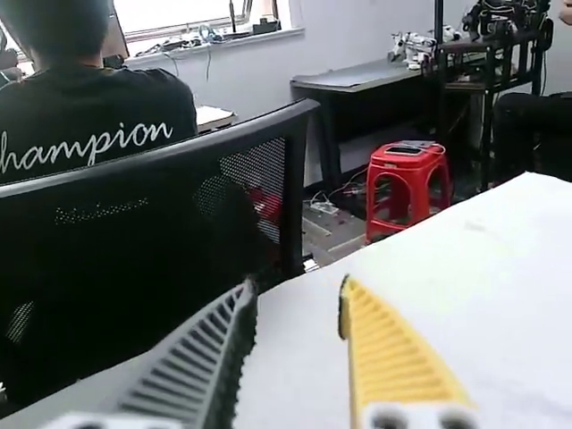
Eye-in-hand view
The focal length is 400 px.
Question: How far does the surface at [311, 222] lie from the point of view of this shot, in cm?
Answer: 207.5

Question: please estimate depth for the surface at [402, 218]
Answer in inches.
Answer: 71.6

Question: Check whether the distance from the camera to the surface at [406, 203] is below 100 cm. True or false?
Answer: false

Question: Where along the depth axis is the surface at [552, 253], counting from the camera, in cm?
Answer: 44.2

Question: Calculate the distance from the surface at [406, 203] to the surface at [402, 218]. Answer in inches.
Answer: 3.3

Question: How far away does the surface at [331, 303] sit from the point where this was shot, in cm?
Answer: 42.7

